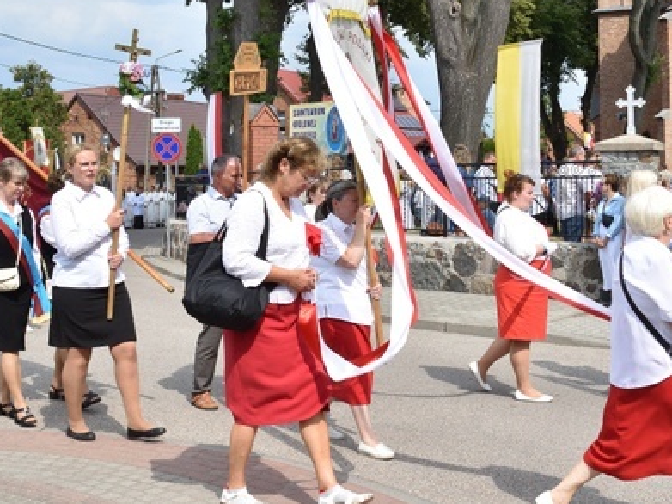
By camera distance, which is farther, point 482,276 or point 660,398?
point 482,276

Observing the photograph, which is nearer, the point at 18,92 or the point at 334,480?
the point at 334,480

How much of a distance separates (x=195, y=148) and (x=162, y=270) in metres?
47.3

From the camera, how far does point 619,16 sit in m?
46.5

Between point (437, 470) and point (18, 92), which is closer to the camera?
point (437, 470)

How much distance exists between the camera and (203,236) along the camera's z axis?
7799mm

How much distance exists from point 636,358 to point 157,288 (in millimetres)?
13337

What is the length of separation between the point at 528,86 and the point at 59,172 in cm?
476

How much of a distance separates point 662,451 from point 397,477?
1908 mm

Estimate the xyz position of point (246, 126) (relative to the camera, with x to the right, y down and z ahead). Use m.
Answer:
(-0.71, -1.00, 8.59)

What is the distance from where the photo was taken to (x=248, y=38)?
78.7 feet

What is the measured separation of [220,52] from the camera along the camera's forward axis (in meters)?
24.6

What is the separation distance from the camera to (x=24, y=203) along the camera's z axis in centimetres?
814

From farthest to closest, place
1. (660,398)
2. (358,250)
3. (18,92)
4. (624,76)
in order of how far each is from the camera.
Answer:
(18,92)
(624,76)
(358,250)
(660,398)

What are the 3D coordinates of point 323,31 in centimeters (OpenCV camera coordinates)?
(-7, -126, 608)

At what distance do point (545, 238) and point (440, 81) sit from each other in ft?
32.9

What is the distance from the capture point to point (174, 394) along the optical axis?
8.69 metres

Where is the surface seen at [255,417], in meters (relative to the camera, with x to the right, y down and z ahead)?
(-0.38, 0.79, 5.29)

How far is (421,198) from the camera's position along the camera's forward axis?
641 inches

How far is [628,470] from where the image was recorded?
4753 mm

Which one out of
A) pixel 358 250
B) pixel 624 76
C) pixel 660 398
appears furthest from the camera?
pixel 624 76

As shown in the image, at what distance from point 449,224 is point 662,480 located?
10.4 metres

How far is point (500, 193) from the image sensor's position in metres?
8.26
